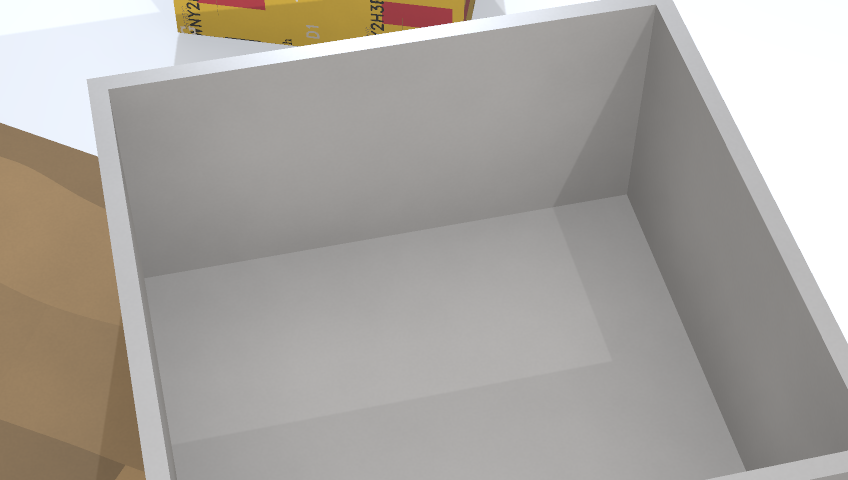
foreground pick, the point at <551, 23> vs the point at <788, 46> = point at <551, 23>
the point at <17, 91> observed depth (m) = 0.483
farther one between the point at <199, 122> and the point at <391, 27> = point at <391, 27>
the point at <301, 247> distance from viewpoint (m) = 0.438
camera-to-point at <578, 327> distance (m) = 0.423
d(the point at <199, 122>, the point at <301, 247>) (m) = 0.057
